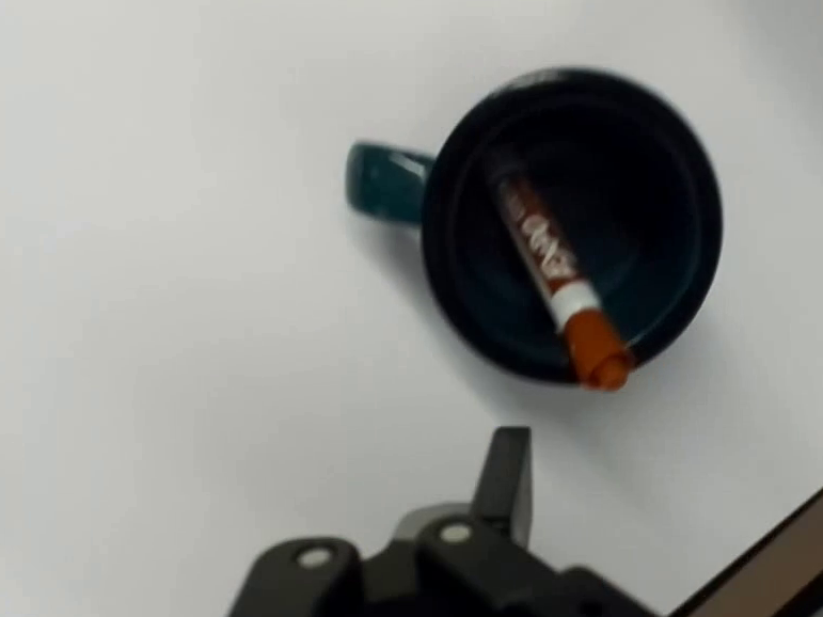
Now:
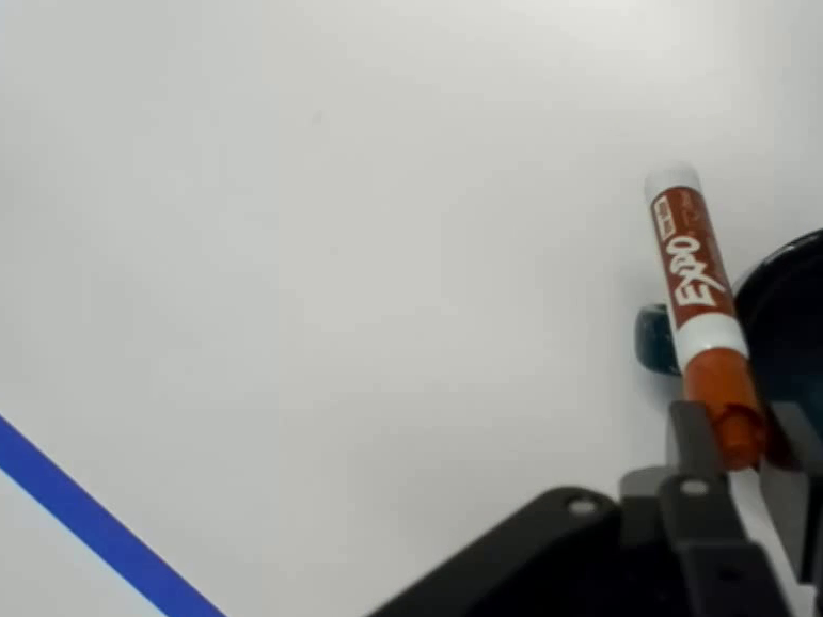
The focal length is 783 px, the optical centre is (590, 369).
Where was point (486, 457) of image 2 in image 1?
[164, 297]
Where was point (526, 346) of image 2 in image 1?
[222, 169]
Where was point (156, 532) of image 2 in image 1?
out of view
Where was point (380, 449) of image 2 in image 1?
[23, 275]
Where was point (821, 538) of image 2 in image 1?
on the gripper
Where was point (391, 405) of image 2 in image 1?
[39, 220]
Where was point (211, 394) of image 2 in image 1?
out of view
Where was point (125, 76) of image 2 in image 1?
out of view
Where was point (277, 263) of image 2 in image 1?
out of view
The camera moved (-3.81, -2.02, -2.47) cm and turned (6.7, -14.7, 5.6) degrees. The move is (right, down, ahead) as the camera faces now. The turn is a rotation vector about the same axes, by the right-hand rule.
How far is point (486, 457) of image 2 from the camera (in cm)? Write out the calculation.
Match in image 1: (164, 297)
Lens distortion: small
Without the rotation = (164, 297) rotated by (-6.7, 14.7, -5.6) degrees = (397, 420)
Shift in x = 397 - 486 = -89 px
Pixels from centre = 397 - 590 = -193 px
Depth = (focal length * move right - pixels from centre * move ahead) / shift = (783 * (-3.81) - (-193) * (-2.47)) / (-89) = (-2983.23 - 476.71) / (-89) = -3459.94 / (-89) = 38.9 cm
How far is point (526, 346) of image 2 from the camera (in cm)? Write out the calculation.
Match in image 1: (222, 169)
Lens distortion: small
Without the rotation = (222, 169) rotated by (-6.7, 14.7, -5.6) degrees = (438, 300)
Shift in x = 438 - 526 = -88 px
Pixels from centre = 438 - 590 = -152 px
Depth = (focal length * move right - pixels from centre * move ahead) / shift = (783 * (-3.81) - (-152) * (-2.47)) / (-88) = (-2983.23 - 375.44) / (-88) = -3358.67 / (-88) = 38.2 cm
